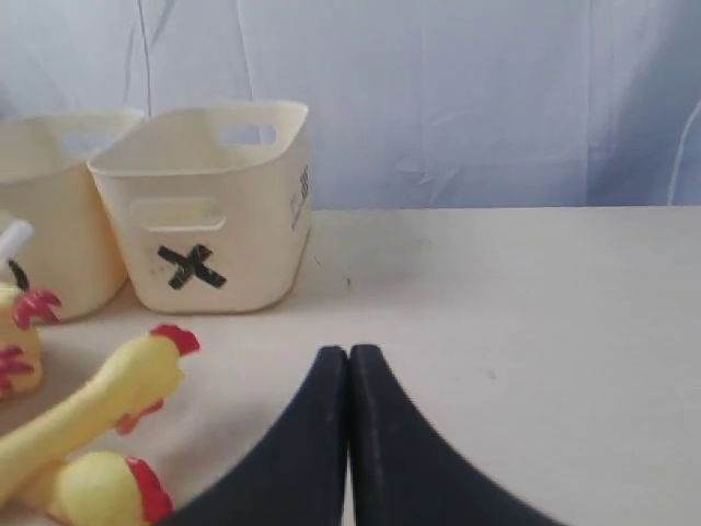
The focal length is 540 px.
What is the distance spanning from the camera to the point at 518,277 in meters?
0.530

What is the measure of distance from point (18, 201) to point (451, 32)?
0.535m

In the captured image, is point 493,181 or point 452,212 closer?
point 452,212

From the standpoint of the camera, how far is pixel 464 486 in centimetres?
6.6

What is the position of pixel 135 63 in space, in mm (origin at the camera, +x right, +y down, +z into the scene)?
(-313, -261, 798)

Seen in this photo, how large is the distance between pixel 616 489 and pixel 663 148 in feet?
1.833

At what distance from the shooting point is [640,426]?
1.171 feet

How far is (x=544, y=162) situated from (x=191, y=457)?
0.610 m

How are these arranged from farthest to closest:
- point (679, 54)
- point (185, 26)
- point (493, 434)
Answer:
point (185, 26), point (679, 54), point (493, 434)

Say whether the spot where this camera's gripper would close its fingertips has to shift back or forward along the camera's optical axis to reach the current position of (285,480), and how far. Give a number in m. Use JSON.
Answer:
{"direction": "back", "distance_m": 0.052}

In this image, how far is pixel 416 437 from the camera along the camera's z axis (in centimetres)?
7.9

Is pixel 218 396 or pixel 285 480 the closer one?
pixel 285 480

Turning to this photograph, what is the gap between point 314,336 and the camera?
47.0cm

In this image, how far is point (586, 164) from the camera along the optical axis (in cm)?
75.6

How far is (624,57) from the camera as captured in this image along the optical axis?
2.247 ft

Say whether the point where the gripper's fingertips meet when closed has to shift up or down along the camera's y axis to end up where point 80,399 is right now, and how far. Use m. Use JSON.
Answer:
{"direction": "down", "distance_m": 0.063}

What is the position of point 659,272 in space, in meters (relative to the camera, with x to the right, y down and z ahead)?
(0.297, 0.030, 0.520)

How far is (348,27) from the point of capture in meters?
0.724

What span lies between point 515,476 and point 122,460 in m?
0.231

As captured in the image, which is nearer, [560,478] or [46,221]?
[560,478]

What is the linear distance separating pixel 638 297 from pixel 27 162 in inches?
26.87

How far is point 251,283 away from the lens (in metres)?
0.492

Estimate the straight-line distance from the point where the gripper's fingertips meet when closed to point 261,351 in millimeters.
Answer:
351

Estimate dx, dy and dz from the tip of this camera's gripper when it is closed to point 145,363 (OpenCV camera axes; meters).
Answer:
(-0.129, 0.046, 0.225)

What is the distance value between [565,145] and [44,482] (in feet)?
2.294

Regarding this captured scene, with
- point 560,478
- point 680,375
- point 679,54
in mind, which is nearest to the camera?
point 560,478

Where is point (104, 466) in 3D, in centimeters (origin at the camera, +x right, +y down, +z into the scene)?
(-13.5, 12.4, 30.1)
